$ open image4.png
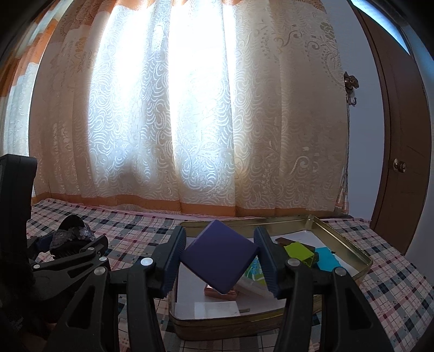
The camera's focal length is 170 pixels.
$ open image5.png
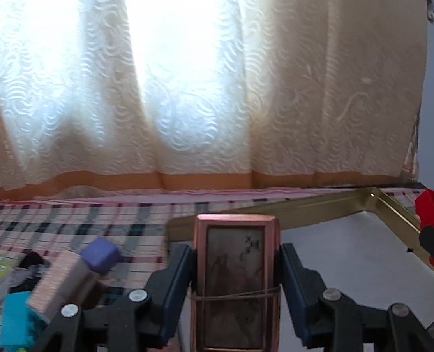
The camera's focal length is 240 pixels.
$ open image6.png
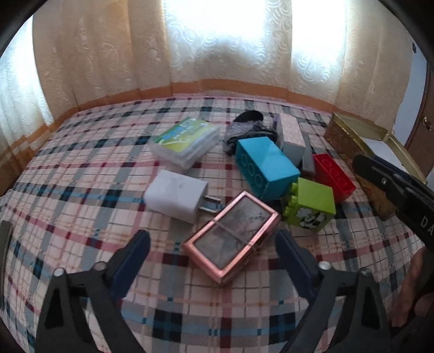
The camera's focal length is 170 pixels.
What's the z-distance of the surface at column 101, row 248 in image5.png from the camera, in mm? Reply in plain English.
It's 240 millimeters away.
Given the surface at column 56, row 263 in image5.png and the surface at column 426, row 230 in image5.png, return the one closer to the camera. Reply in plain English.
Should be the surface at column 426, row 230 in image5.png.
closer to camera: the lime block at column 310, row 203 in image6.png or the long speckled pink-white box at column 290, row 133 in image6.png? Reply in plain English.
The lime block, I think.
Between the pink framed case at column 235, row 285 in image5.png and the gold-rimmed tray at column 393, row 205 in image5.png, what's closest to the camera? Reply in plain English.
The pink framed case is nearer.
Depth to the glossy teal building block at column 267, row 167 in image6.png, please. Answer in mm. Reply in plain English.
It's 143 millimeters away.
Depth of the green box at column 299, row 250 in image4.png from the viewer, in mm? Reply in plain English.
Depth: 198 millimeters.
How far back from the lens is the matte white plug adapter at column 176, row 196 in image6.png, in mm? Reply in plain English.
About 134 millimeters.
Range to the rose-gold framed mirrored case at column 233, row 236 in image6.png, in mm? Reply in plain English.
Approximately 115 millimeters.
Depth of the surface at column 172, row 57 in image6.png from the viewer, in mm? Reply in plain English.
Looks like 267 millimeters.
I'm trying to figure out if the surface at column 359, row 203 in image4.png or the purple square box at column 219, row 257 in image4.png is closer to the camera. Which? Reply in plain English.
Pretty sure it's the purple square box at column 219, row 257 in image4.png.
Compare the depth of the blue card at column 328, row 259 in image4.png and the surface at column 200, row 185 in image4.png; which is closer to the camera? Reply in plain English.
The blue card at column 328, row 259 in image4.png.
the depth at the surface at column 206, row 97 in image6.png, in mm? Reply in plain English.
Approximately 335 millimeters.
